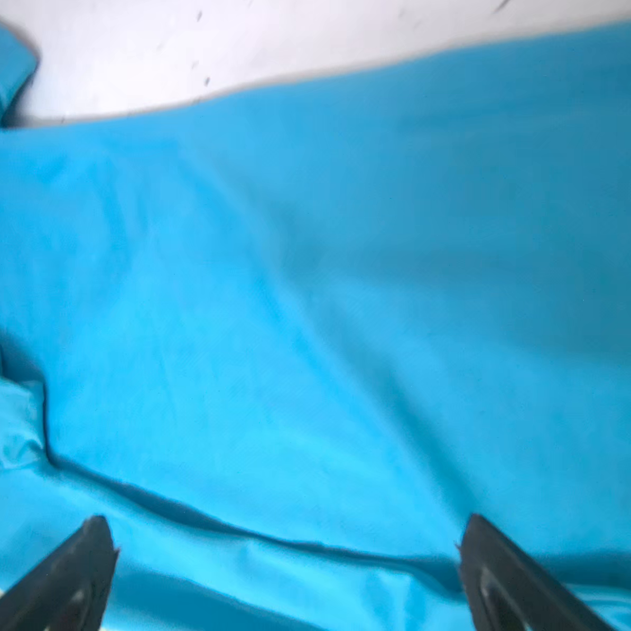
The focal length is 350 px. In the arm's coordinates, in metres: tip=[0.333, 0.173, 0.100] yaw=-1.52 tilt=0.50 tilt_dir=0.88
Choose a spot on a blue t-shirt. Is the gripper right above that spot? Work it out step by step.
Blue t-shirt: pixel (290, 323)
Spot straight below the gripper: (346, 419)
Offset right in the image ≈ -0.029 m
Offset up in the image ≈ 0.043 m
Image right, in the arm's axes = (cos(yaw), sin(yaw)) = (cos(-1.52), sin(-1.52)) = (0.051, -0.999)
Image up, in the arm's axes = (-sin(yaw), cos(yaw)) = (0.999, 0.051)
Move = offset right × image right + offset up × image up = -0.029 × (0.051, -0.999) + 0.043 × (0.999, 0.051) = (0.041, 0.031) m
Goal = tip + move = (0.333, 0.173) + (0.041, 0.031) = (0.374, 0.204) m
Distance to move = √(0.041² + 0.031²) = 0.051 m
Lined up (within 0.02 m)? 0.051 ≥ 0.02, so no
